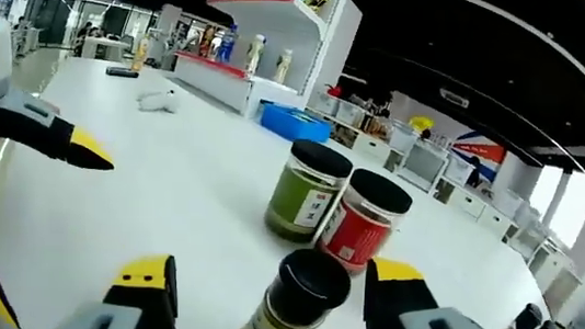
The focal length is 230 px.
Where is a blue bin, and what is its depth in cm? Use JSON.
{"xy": [290, 123], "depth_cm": 81.5}
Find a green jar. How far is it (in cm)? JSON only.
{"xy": [316, 172], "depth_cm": 26.7}
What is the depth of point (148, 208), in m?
0.252
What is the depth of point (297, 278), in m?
0.102
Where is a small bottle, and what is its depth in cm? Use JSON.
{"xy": [284, 63], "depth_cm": 106.0}
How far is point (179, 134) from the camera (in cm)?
51.0
